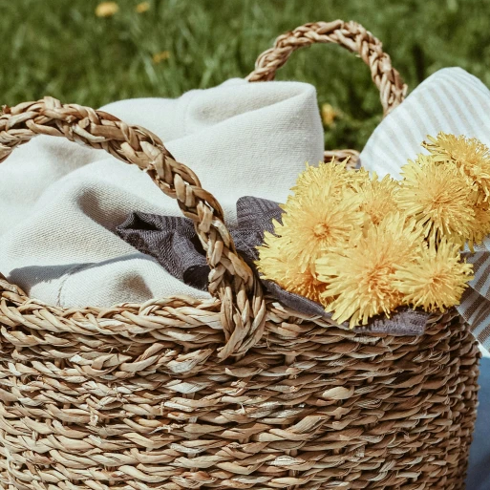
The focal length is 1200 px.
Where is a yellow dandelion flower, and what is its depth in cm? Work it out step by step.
Position in the image: (368, 270)
Opposite edges: (333, 319), (407, 222)
Apparent size = sqrt((407 - 333)^2 + (319 - 222)^2) = 122 px
True size: about 5.1 cm
Depth = focal length * true size / apparent size = 1200 * 5.1 / 122 = 50.2 cm
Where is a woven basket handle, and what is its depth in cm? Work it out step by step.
Position in the image: (345, 40)
Opposite edges: (276, 42), (396, 71)
Apparent size = sqrt((396 - 276)^2 + (71 - 42)^2) = 123 px
True size: about 7.2 cm
Depth = focal length * true size / apparent size = 1200 * 7.2 / 123 = 70.2 cm
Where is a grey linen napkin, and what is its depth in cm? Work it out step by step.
Position in the image: (245, 236)
Opposite edges: (127, 219), (425, 325)
Apparent size = sqrt((425 - 127)^2 + (325 - 219)^2) = 316 px
True size: about 15.0 cm
Depth = focal length * true size / apparent size = 1200 * 15.0 / 316 = 57.0 cm
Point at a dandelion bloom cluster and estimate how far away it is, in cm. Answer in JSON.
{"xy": [387, 232], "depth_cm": 51.3}
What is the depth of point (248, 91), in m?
0.680
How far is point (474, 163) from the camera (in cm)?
54.2
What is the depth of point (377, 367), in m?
0.535
